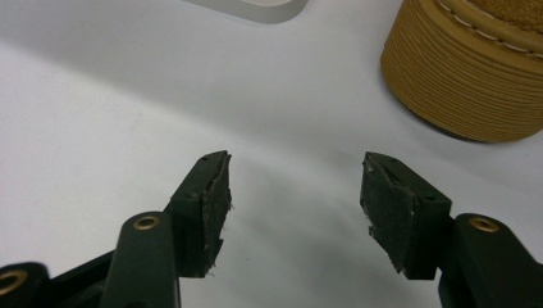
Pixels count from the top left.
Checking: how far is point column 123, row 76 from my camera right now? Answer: 6.1 inches
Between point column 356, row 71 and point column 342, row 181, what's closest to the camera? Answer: point column 342, row 181
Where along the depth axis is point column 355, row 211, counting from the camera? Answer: 4.7 inches
